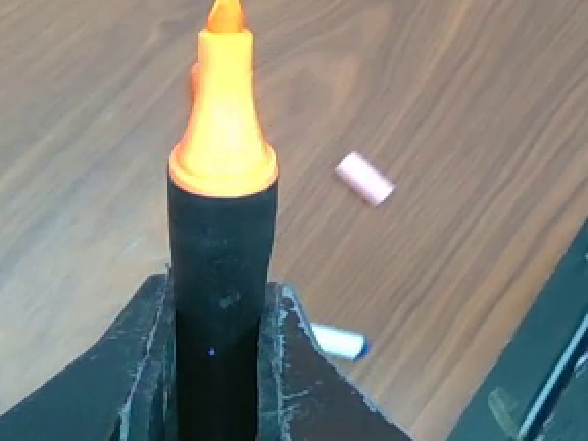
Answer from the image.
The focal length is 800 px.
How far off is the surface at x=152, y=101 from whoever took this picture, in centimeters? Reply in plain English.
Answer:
The range from the camera to the surface at x=152, y=101 is 41.3 cm.
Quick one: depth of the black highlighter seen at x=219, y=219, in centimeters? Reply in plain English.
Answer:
The black highlighter seen at x=219, y=219 has a depth from the camera of 11.1 cm.
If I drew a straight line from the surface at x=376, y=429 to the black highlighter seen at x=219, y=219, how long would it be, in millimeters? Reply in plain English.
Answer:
The surface at x=376, y=429 and the black highlighter seen at x=219, y=219 are 38 mm apart.
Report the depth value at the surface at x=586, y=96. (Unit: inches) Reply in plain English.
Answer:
Along the camera's viewing axis, the surface at x=586, y=96 is 20.7 in out.
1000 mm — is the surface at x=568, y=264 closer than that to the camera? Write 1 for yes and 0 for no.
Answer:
1
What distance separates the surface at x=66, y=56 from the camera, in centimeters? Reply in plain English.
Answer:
The camera sees the surface at x=66, y=56 at a depth of 40.5 cm.
